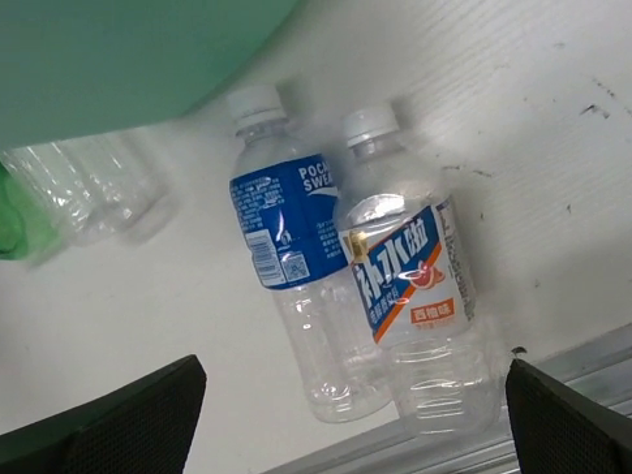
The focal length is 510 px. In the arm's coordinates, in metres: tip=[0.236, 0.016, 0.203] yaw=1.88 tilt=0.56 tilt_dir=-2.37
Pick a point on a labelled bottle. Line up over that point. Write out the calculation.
Labelled bottle: pixel (283, 190)
Where the gripper would land: (432, 247)
Error right in the picture ≈ -0.085 m
Error up in the picture ≈ 0.025 m
Picture right, in the arm's axes = (cos(yaw), sin(yaw)) = (cos(1.88), sin(1.88)) = (-0.304, 0.953)
Picture up, in the arm's axes = (-sin(yaw), cos(yaw)) = (-0.953, -0.304)
Move = error right × picture right + error up × picture up = -0.085 × (-0.304, 0.953) + 0.025 × (-0.953, -0.304) = (0.002, -0.089) m
Goal = tip + move = (0.236, 0.016) + (0.002, -0.089) = (0.238, -0.073) m
Distance to move = √(0.002² + (-0.089)²) = 0.089 m
Already lined up (within 0.02 m)? 0.089 ≥ 0.02, so no
